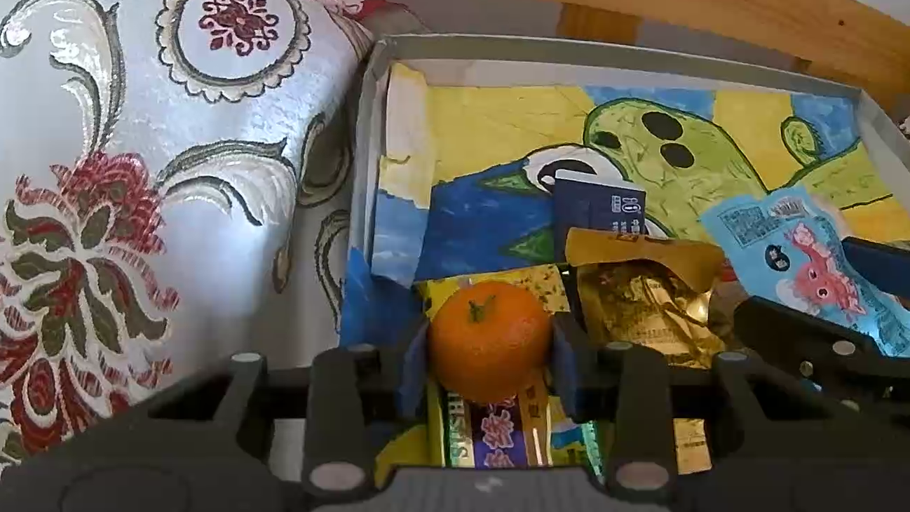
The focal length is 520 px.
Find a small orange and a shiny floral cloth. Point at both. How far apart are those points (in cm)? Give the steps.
Small orange: pixel (492, 333), depth: about 13.4 cm
Shiny floral cloth: pixel (134, 115), depth: about 14.3 cm
Offset across the image: about 13.6 cm
Depth offset = 14.3 - 13.4 = 0.9 cm
Total distance = sqrt(offset across the image^2 + depth offset^2) = sqrt(13.6^2 + 0.9^2) = 13.6 cm
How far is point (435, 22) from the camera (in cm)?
28.3
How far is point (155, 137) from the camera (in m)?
0.146
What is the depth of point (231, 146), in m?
0.164
